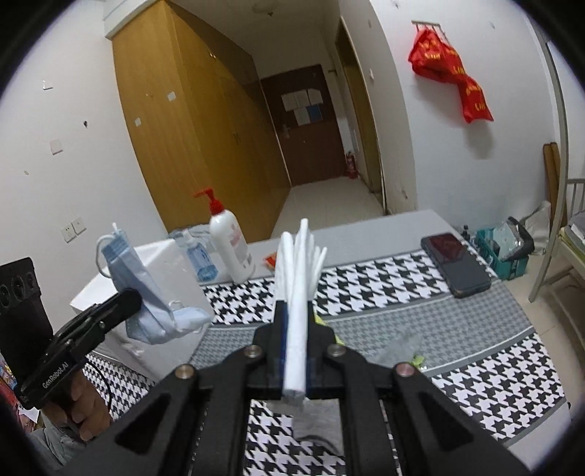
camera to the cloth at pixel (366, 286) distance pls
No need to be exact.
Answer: 345 mm.
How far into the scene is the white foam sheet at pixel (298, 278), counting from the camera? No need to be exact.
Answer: 106 mm.
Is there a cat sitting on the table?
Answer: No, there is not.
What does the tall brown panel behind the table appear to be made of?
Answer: It appears to be made of wood.
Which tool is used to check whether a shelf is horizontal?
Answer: A spirit level.
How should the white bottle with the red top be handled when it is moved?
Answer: Grip its body and keep it upright.
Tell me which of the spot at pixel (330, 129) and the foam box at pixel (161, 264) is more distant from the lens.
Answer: The spot at pixel (330, 129).
